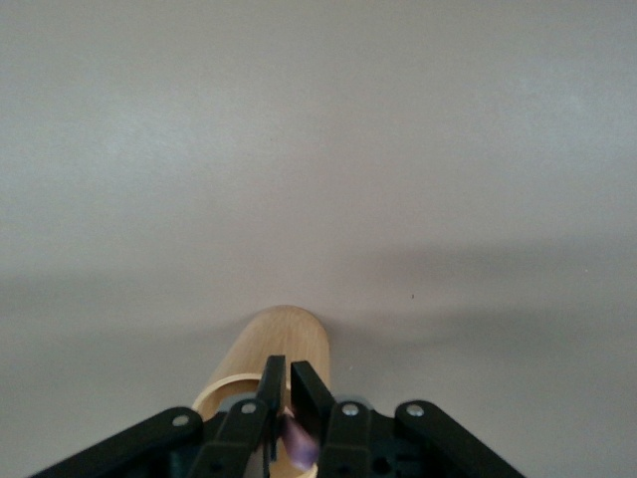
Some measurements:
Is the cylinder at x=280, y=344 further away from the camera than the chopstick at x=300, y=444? yes
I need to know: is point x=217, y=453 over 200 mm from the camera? no
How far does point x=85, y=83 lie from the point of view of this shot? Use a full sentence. Point x=85, y=83 appears at a camera distance of 320 mm.
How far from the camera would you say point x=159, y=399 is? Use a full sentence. In this image, the depth of point x=159, y=399 is roughly 360 mm.
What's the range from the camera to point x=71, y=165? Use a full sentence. The camera sees point x=71, y=165 at a depth of 331 mm.
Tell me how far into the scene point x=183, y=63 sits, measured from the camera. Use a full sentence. Measured from the camera, point x=183, y=63 is 315 mm away.
